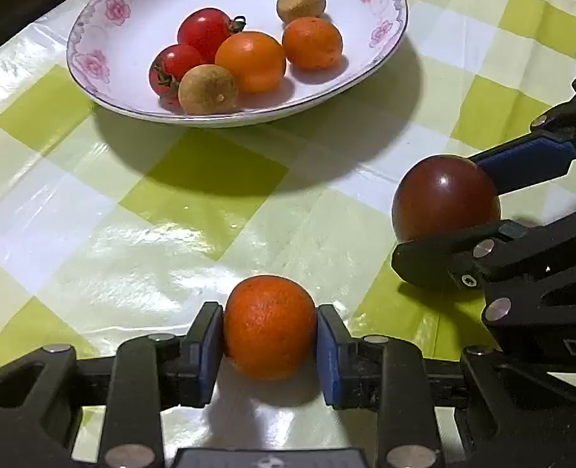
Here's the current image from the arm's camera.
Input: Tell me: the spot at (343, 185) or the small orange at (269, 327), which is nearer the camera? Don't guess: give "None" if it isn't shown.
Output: small orange at (269, 327)
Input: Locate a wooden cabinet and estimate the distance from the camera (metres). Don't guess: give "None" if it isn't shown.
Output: None
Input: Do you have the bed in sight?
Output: No
